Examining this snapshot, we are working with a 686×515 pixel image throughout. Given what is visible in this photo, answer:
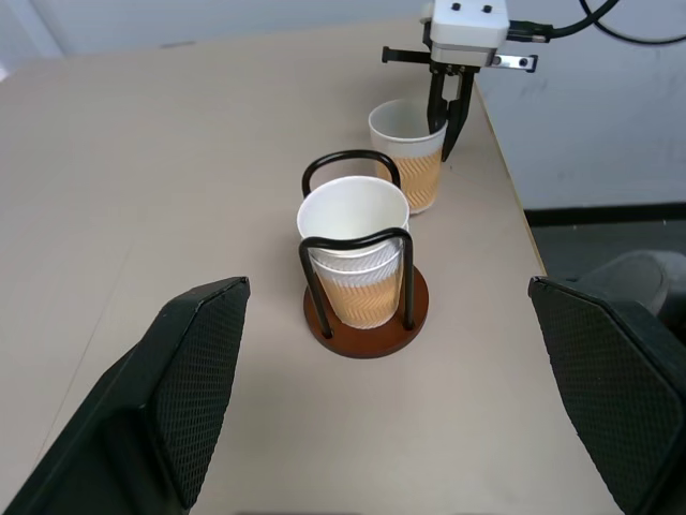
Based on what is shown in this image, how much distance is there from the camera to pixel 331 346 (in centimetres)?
31.8

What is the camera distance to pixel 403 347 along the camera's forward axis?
1.043 feet

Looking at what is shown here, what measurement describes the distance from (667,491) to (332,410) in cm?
25.1

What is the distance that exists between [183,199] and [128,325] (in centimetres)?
14.9

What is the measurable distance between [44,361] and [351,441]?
0.866ft

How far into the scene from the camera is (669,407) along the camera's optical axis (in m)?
0.060

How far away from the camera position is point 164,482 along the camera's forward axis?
65mm

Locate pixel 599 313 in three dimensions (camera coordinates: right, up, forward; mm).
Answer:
(46, -10, 75)

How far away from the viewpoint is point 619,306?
0.248 feet

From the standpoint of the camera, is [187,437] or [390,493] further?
[390,493]

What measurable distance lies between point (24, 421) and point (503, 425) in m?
0.351

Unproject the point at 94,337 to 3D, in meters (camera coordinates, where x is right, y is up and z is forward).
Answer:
(-0.210, -0.066, 0.355)

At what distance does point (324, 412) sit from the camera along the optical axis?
0.296 m

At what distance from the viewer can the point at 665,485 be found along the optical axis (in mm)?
62

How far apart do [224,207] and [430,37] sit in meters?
0.246

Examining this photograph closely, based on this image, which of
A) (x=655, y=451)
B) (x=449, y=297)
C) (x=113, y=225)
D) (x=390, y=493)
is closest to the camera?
(x=655, y=451)

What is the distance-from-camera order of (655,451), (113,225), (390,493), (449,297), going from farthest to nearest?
(113,225), (449,297), (390,493), (655,451)

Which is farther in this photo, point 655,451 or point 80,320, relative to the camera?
point 80,320

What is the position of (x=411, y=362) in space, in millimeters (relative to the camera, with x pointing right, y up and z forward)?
(50, -76, 312)

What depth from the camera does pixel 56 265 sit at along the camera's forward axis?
41.1 centimetres

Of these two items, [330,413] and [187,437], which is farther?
[330,413]

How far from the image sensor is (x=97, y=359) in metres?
0.342

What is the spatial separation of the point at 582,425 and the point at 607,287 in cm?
51.8
